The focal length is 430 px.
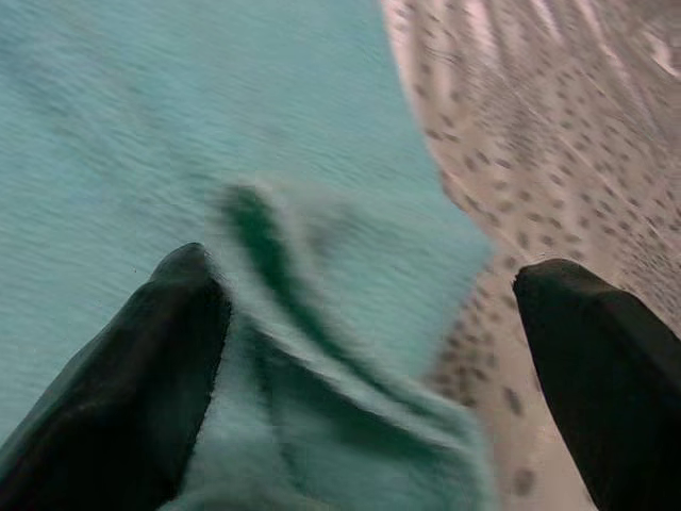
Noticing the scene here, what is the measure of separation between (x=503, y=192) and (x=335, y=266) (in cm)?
10.8

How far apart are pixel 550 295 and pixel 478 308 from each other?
5.4 cm

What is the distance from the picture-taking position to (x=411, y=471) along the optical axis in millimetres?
87

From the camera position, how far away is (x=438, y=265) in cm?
13.0

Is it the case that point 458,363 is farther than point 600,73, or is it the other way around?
point 600,73

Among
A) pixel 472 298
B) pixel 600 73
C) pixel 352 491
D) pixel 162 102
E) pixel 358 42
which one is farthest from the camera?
pixel 600 73

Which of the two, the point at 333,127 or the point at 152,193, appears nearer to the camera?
the point at 152,193

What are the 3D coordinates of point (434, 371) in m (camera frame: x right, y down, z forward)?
(0.025, 0.032, 0.115)

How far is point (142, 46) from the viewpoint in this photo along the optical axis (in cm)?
11.6

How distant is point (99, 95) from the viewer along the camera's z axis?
0.10m

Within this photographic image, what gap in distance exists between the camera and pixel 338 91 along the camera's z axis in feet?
0.51

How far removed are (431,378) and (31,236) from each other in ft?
0.31

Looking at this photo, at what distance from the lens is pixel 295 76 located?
145mm

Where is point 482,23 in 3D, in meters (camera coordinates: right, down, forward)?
(0.087, -0.140, 0.264)

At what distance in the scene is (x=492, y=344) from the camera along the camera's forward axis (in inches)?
5.24

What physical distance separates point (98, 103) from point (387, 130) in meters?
0.10

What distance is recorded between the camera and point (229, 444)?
0.08m

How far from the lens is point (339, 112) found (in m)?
0.15

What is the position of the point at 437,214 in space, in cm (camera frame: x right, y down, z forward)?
(3.3, -1.3, 14.6)

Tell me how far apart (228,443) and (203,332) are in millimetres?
23

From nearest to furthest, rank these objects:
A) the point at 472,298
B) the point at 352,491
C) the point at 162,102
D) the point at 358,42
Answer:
1. the point at 352,491
2. the point at 162,102
3. the point at 472,298
4. the point at 358,42

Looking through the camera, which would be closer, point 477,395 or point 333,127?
point 477,395

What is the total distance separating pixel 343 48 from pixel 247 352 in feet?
0.43
